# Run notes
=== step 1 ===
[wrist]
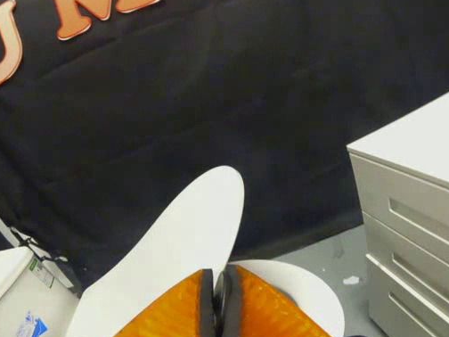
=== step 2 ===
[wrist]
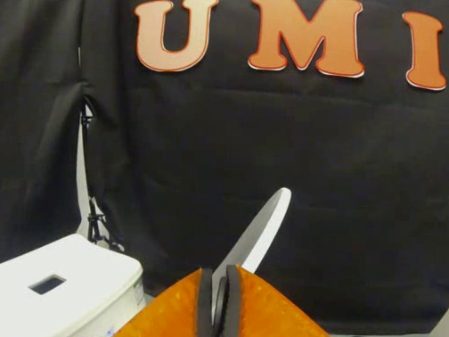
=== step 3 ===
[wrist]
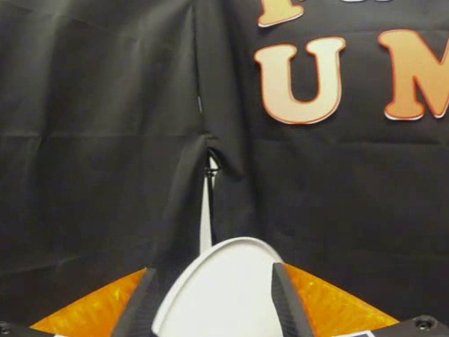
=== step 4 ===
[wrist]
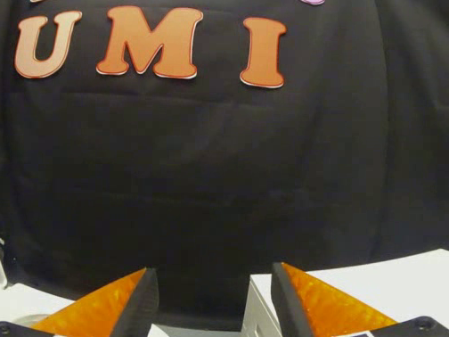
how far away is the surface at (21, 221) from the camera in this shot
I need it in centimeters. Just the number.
100.7
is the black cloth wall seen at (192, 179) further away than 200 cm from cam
No
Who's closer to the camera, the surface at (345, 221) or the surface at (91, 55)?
surface at (91, 55)
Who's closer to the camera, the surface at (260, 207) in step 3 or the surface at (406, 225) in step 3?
surface at (406, 225) in step 3
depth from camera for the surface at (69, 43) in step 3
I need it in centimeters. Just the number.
63.7
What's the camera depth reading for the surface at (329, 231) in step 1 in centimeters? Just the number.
104.7
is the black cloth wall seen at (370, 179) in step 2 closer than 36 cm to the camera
No
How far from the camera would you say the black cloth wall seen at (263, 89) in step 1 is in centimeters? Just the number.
88.1
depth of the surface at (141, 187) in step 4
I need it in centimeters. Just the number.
100.5
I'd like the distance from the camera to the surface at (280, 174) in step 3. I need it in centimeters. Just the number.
103.5
